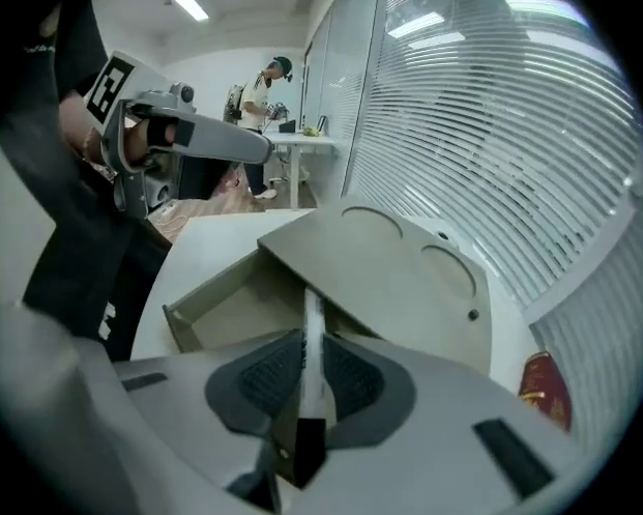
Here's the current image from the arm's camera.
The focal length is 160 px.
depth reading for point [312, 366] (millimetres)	98
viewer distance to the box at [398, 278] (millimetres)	132
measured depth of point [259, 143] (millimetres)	102
